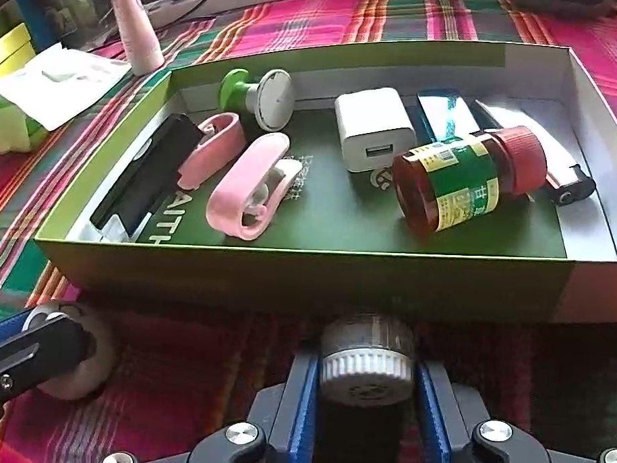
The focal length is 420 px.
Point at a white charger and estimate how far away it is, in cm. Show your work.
Pixel: (374, 123)
Endpoints: (340, 136), (410, 122)
Size in pixels = √((410 − 340)² + (136 − 122)²) = 71 px
Actual size ≈ 3.1 cm
Distance from the camera = focal length × actual size / size in pixels = 420 × 3.1 / 71 = 18.3 cm
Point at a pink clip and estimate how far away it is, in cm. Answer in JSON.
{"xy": [251, 190], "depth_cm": 15.5}
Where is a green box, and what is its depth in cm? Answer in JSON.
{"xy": [603, 239], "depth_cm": 14.7}
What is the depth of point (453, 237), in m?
0.157
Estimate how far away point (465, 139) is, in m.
0.144
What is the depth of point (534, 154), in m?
0.145
